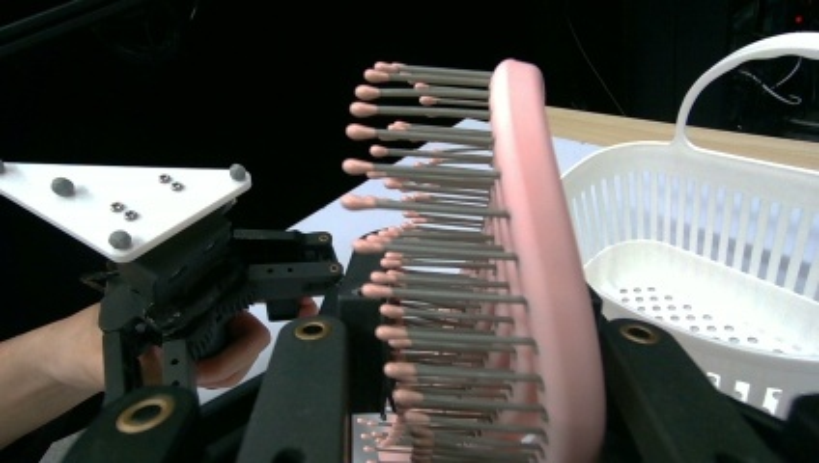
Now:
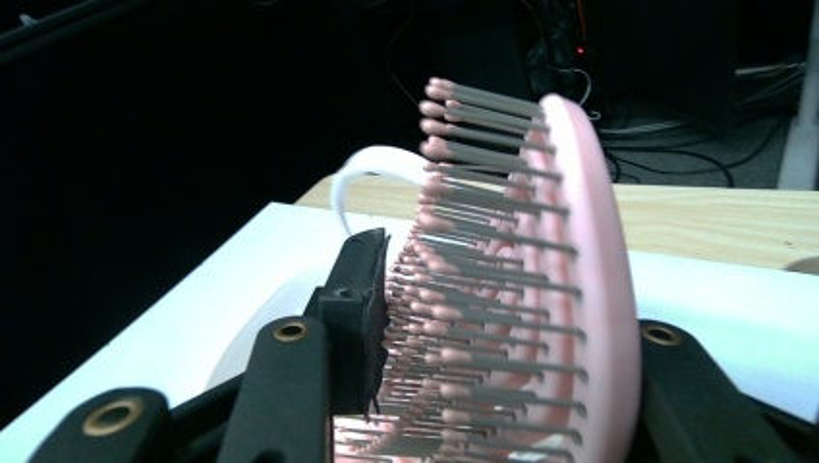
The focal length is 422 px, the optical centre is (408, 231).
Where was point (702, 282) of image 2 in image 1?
out of view
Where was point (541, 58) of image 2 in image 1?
[747, 23]
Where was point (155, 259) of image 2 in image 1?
[319, 157]
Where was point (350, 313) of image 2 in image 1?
on the gripper
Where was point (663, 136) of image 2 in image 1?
out of view
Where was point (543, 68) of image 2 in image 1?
[748, 34]
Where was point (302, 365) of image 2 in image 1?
on the gripper
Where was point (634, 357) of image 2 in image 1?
on the gripper
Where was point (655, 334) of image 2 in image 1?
on the gripper
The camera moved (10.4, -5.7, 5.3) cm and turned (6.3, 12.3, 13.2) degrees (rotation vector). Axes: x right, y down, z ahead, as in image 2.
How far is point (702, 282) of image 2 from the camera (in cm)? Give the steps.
In image 1: out of view, so can't triangulate
Depth by eye ≈ 23.3 cm
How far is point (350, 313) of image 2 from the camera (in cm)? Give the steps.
In image 1: it moves with the camera, so can't triangulate
Depth by eye ≈ 8.0 cm
